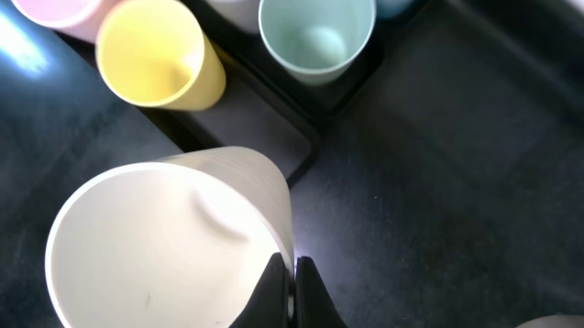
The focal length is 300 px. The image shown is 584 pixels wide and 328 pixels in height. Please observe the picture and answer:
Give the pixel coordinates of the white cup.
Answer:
(163, 246)

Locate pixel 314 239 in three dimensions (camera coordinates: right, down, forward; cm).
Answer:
(2.1, 7.1, 28.1)

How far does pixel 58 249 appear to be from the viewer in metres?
0.09

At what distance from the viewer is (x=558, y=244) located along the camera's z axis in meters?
0.26

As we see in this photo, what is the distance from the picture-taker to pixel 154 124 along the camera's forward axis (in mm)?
290

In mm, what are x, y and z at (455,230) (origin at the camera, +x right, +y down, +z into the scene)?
(147, 60, 269)

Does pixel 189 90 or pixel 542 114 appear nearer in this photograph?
pixel 189 90

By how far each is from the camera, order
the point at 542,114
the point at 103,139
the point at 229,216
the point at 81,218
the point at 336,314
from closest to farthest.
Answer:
the point at 336,314 < the point at 81,218 < the point at 229,216 < the point at 542,114 < the point at 103,139

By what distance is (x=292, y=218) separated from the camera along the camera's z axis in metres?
0.28

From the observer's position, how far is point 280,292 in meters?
0.07

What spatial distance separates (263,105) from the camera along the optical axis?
0.925 feet

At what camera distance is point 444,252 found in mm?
270

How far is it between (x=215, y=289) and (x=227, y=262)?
0.02 meters

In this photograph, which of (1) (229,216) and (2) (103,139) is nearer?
(1) (229,216)

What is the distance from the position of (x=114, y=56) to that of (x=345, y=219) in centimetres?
22.5

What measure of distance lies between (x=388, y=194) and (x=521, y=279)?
0.450ft

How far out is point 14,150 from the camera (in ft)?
1.01

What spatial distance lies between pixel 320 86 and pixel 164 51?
13.7 centimetres
